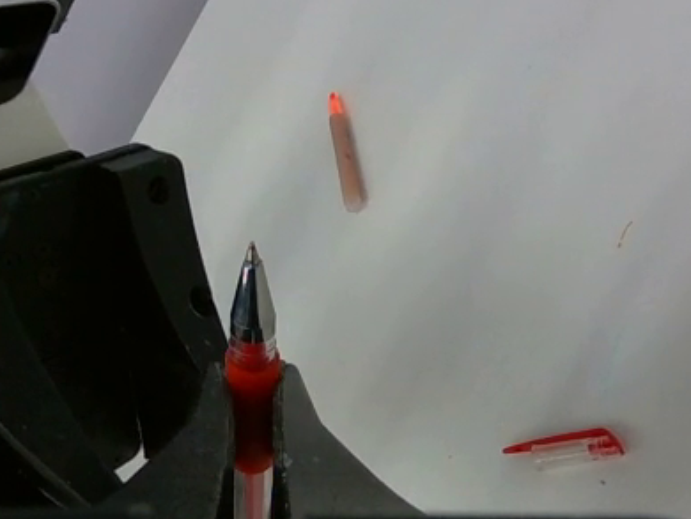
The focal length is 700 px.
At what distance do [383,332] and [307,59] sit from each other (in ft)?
0.830

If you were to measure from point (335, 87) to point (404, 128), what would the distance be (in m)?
0.088

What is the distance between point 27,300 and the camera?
17.1 cm

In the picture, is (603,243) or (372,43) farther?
(372,43)

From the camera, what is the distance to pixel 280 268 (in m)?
0.464

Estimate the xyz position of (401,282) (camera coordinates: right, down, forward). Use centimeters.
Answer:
(3.0, 1.3, 39.3)

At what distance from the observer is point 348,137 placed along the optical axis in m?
0.467

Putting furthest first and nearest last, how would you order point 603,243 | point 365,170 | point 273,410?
point 365,170 → point 603,243 → point 273,410

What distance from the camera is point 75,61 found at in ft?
2.300

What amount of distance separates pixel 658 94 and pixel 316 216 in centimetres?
20.9

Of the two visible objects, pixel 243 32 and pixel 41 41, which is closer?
pixel 41 41

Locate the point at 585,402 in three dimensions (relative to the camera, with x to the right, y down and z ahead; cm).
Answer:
(10.0, 6.1, 30.1)

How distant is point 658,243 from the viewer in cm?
31.0

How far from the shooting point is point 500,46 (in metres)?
0.414

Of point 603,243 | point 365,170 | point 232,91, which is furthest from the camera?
point 232,91

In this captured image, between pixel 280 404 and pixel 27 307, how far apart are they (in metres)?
0.091

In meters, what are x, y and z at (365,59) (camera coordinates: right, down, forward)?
(0.013, -0.139, 0.493)

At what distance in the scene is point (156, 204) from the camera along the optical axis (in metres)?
0.182

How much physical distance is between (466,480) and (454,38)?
0.879ft

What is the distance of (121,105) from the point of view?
746mm

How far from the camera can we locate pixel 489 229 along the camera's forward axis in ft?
1.210

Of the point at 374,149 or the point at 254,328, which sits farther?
the point at 374,149

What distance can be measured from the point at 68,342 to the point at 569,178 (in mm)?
256
